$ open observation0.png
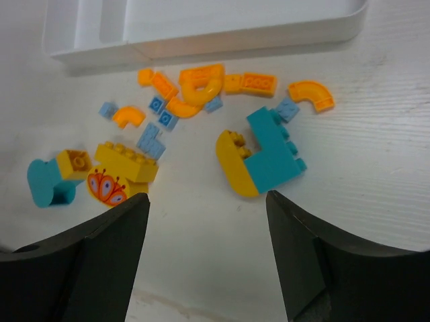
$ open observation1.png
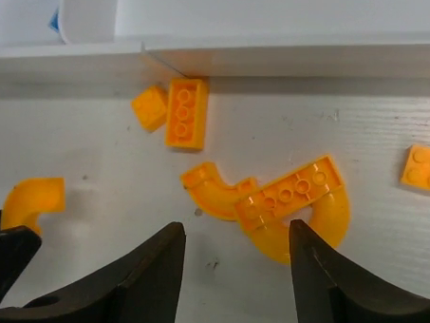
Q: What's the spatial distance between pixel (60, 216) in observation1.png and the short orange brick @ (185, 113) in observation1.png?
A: 9.6 centimeters
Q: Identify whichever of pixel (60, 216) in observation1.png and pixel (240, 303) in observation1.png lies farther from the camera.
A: Pixel (60, 216) in observation1.png
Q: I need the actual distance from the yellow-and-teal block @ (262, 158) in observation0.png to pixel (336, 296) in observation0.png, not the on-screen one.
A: 15.8 centimeters
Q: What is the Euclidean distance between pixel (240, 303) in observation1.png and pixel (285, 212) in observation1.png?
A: 4.9 centimeters
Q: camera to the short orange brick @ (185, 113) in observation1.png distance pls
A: 18.4 centimeters
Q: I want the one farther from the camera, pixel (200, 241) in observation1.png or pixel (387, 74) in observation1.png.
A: Pixel (200, 241) in observation1.png
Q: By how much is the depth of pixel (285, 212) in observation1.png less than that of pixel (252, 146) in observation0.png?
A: 9.2 centimeters
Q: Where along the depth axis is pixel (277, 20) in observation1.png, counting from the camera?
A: 17.3 centimeters
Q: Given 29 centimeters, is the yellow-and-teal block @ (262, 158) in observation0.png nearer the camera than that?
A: Yep
